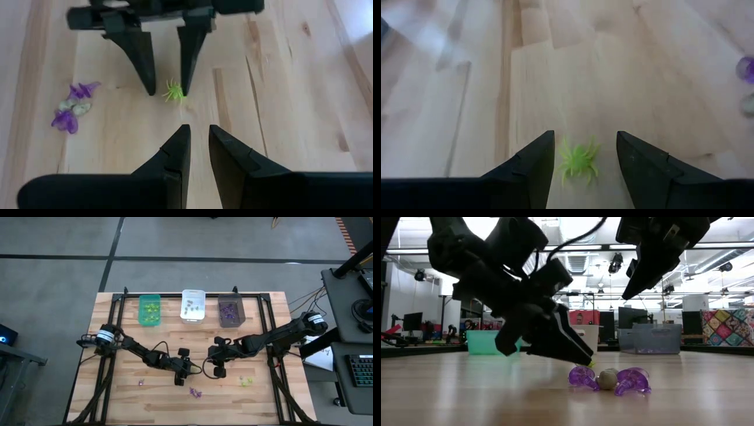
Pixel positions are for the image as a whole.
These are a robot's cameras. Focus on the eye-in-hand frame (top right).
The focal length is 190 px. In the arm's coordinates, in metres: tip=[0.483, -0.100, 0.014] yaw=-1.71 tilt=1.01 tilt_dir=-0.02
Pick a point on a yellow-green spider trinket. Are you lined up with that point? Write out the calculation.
Yellow-green spider trinket: pixel (578, 160)
Going straight down, the gripper lands at: (589, 148)
Offset right in the picture ~ -0.007 m
Offset up in the picture ~ -0.007 m
Picture right, in the arm's axes = (cos(yaw), sin(yaw)) = (cos(-1.71), sin(-1.71)) = (-0.139, -0.990)
Picture up, in the arm's axes = (-sin(yaw), cos(yaw)) = (0.990, -0.139)
Move = offset right * picture right + offset up * picture up = -0.007 * (-0.139, -0.990) + (-0.007) * (0.990, -0.139) = (-0.006, 0.008) m
Goal = tip + move = (0.483, -0.100) + (-0.006, 0.008) = (0.477, -0.092) m
Distance to move = sqrt((-0.006)**2 + 0.008**2) = 0.010 m
Lined up (within 0.02 m)? 0.010 < 0.02, so yes
